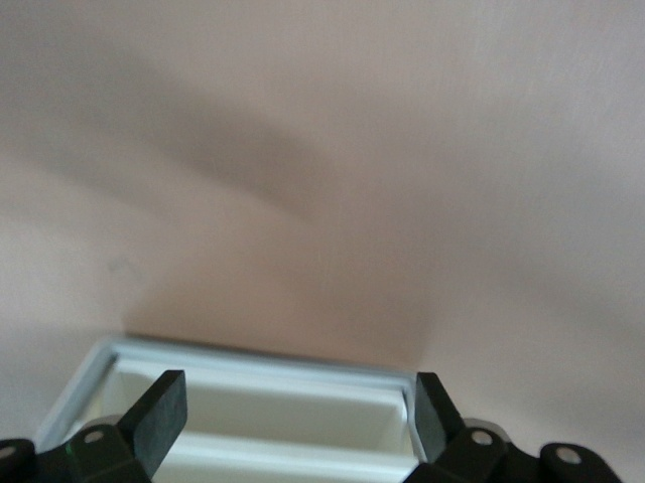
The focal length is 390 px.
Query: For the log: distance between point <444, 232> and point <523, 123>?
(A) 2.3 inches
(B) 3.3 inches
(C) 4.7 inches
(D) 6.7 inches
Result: B
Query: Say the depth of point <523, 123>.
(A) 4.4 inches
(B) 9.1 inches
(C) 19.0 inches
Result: B
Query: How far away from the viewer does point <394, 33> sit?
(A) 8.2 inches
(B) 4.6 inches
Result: A
